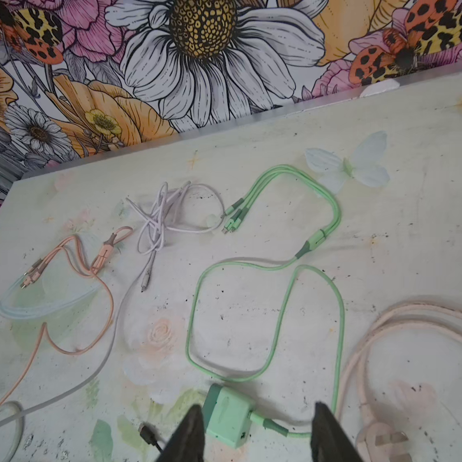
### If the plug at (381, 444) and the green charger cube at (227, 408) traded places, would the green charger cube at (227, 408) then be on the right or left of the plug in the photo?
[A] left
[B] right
B

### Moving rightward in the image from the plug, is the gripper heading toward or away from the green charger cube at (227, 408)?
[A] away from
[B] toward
A

